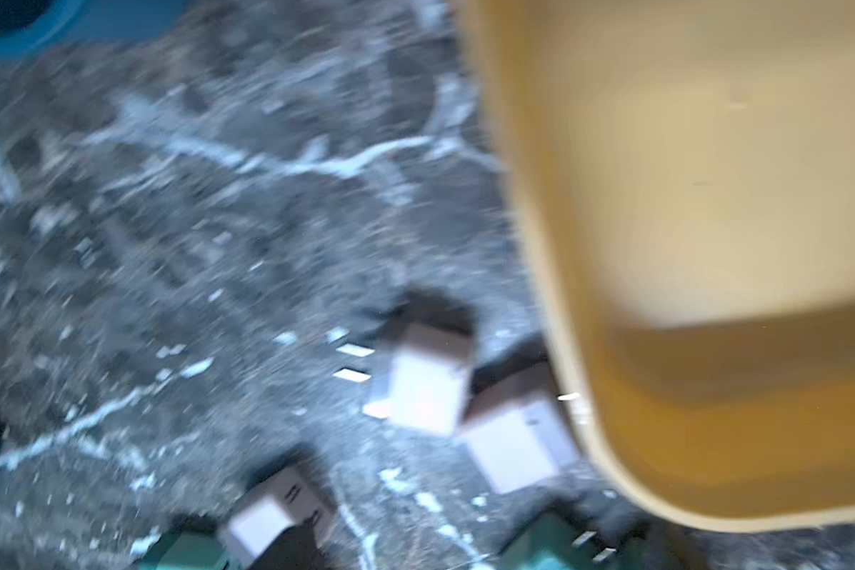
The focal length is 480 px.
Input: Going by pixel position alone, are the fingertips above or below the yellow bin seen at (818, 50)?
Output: In the picture, the fingertips are below the yellow bin seen at (818, 50).
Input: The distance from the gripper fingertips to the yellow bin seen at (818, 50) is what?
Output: About 19.2 centimeters from the yellow bin seen at (818, 50).
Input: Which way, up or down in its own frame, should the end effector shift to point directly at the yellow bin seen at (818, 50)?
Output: In gripper coordinates, pointing straight at the yellow bin seen at (818, 50) requires the gripper to move up.
